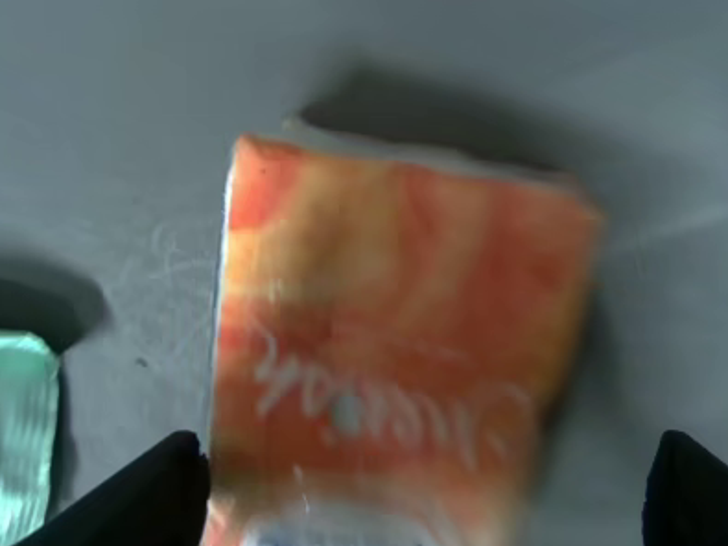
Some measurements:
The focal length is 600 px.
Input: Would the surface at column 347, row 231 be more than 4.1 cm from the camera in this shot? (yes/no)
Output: Yes.
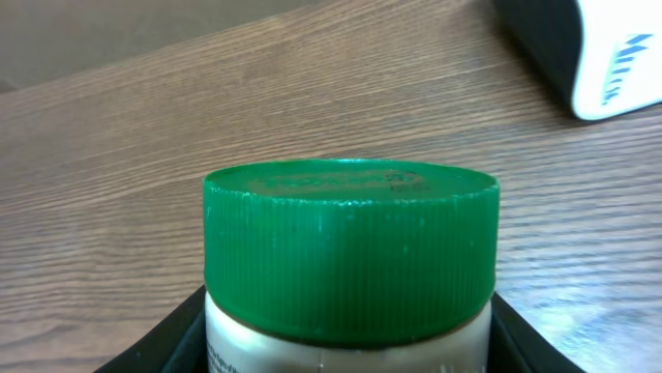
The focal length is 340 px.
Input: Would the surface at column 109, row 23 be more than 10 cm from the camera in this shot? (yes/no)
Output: Yes.
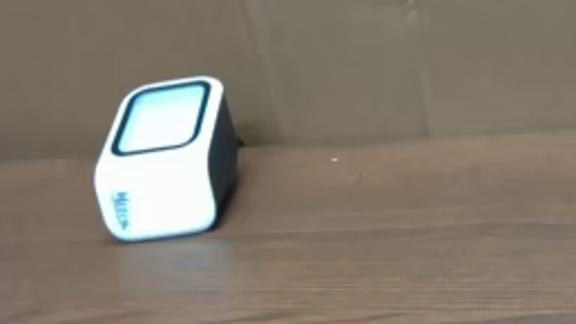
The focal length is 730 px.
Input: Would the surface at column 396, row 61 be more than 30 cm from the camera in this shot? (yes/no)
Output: Yes.
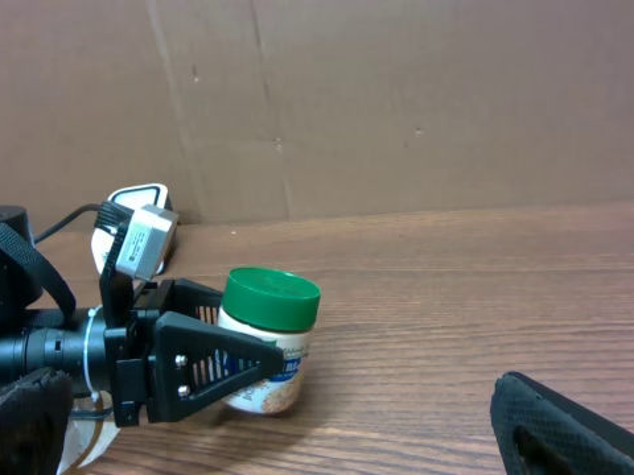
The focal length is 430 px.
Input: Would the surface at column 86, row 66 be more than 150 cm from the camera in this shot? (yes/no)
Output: No.
